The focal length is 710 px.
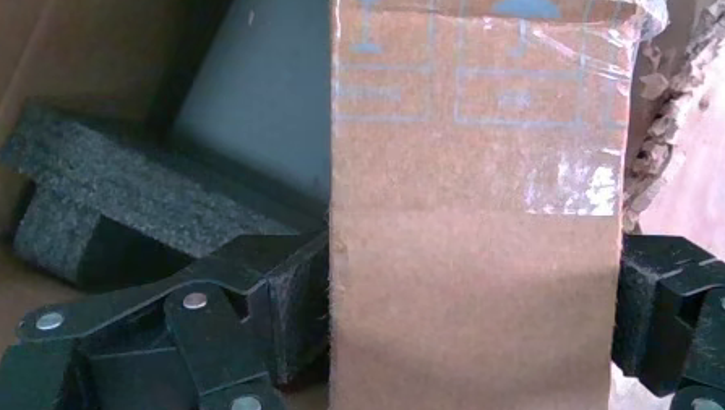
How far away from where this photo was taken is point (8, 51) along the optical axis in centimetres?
37.7

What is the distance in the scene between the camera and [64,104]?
43.7 cm

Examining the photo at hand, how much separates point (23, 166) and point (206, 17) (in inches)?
6.90

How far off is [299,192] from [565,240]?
40.0 centimetres

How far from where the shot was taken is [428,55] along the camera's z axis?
0.116 metres

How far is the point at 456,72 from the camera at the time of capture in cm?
11.7

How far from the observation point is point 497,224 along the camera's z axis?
122mm

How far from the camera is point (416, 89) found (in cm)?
11.8

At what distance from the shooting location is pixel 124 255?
0.442 m

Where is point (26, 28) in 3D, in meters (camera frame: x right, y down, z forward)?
(-0.175, -0.093, 0.381)

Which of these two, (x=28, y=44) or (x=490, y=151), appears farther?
(x=28, y=44)

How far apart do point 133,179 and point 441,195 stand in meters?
0.318

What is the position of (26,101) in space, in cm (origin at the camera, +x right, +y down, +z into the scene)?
(-18.5, -5.8, 40.6)

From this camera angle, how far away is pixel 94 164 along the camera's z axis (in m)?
0.407

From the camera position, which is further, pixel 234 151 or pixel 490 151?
pixel 234 151

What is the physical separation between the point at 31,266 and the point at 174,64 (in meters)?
0.174

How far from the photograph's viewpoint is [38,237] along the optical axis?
1.380 feet

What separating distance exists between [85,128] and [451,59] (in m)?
0.337

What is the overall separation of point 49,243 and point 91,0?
142 mm

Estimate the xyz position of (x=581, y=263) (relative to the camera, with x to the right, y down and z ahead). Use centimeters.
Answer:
(3.9, 1.0, 12.3)
